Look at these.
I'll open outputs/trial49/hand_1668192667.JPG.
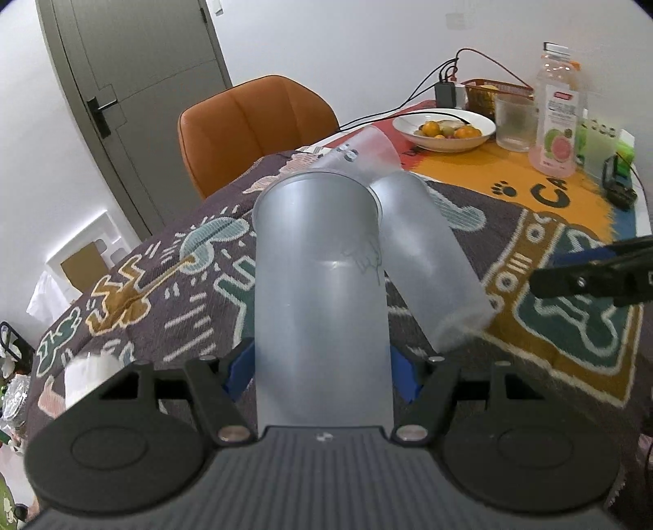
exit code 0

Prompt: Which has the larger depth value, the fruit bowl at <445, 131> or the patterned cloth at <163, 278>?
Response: Looks like the fruit bowl.

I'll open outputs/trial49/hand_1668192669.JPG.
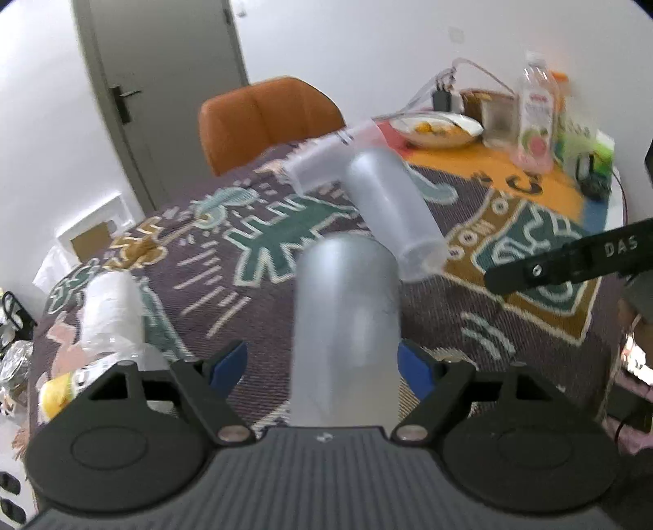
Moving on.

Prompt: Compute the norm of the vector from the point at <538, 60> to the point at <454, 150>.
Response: Just about 26.3cm.

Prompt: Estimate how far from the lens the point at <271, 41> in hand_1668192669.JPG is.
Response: The depth is 117.7cm.

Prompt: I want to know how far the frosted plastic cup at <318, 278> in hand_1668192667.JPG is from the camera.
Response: Looks like 13.3cm.

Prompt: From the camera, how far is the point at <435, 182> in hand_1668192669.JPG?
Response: Roughly 38.4cm.

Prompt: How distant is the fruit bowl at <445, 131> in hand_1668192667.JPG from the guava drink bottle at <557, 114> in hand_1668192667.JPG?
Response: That's roughly 22.8cm.

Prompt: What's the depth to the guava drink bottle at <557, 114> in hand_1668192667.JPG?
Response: Roughly 30.2cm from the viewpoint.

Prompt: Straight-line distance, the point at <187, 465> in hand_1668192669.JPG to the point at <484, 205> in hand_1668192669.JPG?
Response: Approximately 39.5cm.

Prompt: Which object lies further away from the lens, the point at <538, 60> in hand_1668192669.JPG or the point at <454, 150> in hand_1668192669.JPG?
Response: It's the point at <454, 150> in hand_1668192669.JPG.

